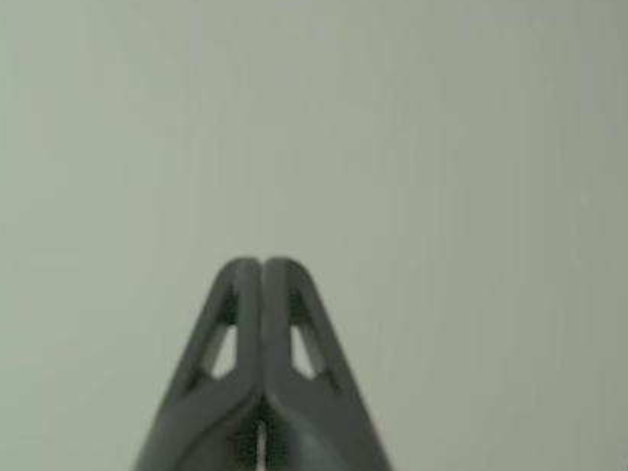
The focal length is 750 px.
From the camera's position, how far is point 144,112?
27.98 inches

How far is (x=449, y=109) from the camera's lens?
721 millimetres

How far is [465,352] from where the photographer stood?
85.8 cm

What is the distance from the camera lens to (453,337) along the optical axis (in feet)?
2.78

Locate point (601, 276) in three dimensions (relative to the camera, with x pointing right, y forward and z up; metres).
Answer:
(0.305, 0.816, -0.043)

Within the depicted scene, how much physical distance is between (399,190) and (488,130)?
0.337ft

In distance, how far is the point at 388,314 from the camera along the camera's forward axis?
2.724 feet

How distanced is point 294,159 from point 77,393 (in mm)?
392

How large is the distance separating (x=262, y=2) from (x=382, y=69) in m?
0.13

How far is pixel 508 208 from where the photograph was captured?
77.4 cm

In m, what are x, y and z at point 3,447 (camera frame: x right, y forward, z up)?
(-0.387, 0.905, -0.264)

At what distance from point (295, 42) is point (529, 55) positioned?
21.5cm

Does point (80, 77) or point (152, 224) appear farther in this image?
point (152, 224)

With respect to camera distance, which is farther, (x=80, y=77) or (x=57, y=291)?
(x=57, y=291)

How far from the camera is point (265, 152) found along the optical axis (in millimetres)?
735

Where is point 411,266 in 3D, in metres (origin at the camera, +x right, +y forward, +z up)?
(0.102, 0.802, -0.033)

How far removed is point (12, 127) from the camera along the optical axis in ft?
2.34

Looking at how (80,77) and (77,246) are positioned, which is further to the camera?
(77,246)

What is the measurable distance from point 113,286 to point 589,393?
56.2 cm

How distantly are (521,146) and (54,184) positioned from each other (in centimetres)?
46.6

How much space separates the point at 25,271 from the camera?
788mm
